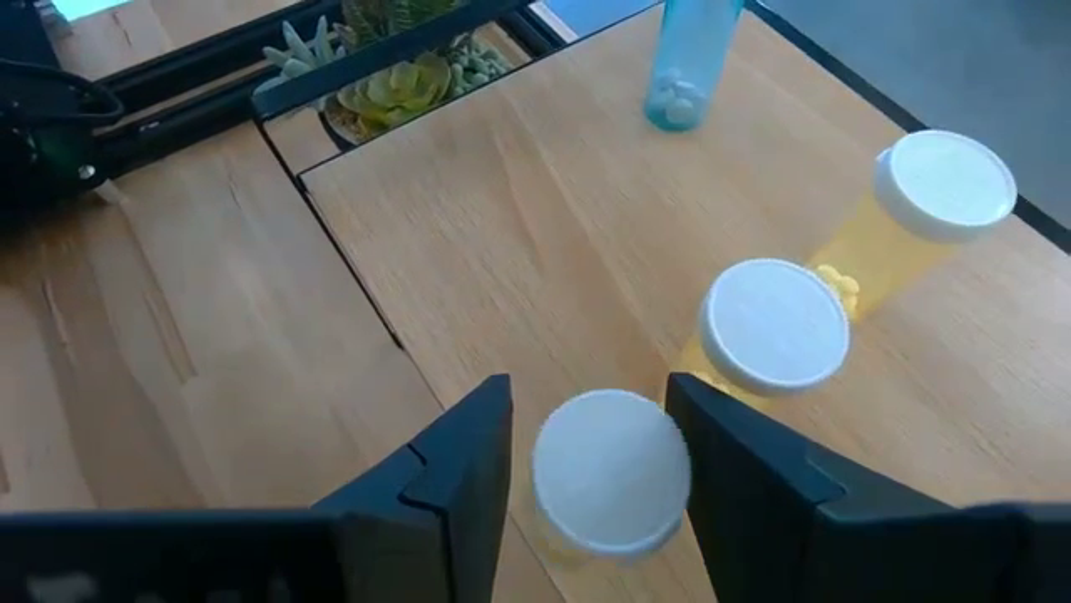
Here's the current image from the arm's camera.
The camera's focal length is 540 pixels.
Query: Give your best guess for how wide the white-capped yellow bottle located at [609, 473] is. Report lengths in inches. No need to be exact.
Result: Around 1 inch
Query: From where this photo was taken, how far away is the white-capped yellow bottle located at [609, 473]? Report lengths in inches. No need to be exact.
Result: Around 3 inches
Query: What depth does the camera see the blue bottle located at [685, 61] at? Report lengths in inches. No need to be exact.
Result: Around 7 inches
